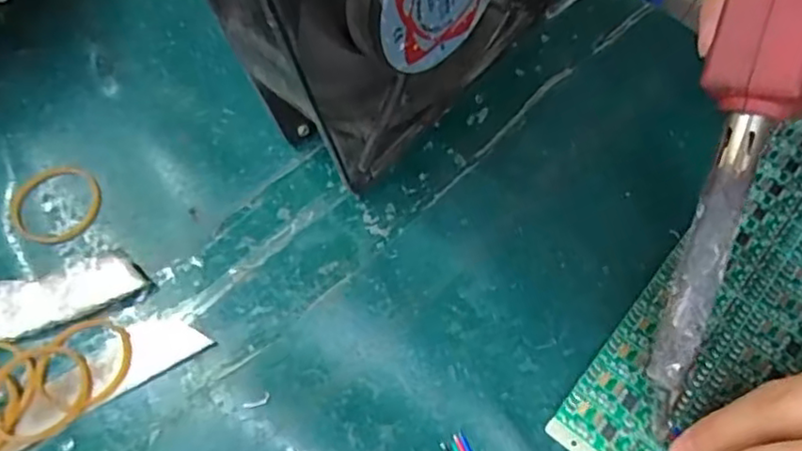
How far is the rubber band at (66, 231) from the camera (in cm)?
25.1
